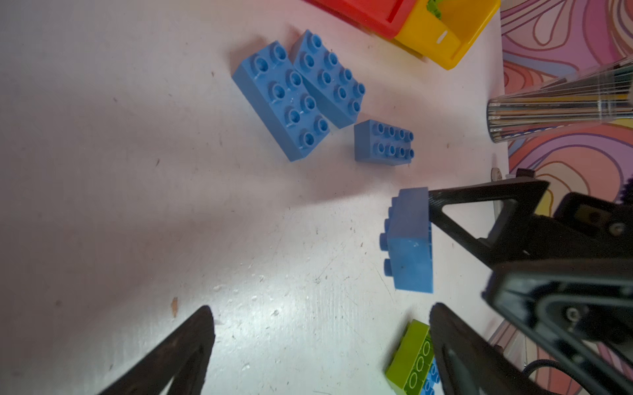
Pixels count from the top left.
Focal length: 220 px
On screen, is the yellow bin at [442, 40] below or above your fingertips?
Above.

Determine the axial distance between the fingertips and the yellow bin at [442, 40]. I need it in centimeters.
About 21.3 centimeters.

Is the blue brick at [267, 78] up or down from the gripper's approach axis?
Up.

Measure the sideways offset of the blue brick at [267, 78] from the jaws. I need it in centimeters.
Left 3.1 centimeters.

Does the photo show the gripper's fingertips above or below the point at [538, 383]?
Above.

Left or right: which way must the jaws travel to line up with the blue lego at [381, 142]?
Right.

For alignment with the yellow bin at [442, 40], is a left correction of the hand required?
No.

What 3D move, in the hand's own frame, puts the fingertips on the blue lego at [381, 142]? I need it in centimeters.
Right 5.6 centimeters; up 3.9 centimeters; forward 13.0 centimeters.

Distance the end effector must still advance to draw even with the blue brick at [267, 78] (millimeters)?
About 87 millimeters.

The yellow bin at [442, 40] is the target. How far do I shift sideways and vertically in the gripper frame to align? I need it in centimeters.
Right 13.1 centimeters; up 11.8 centimeters.

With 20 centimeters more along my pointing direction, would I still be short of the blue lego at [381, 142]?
No.

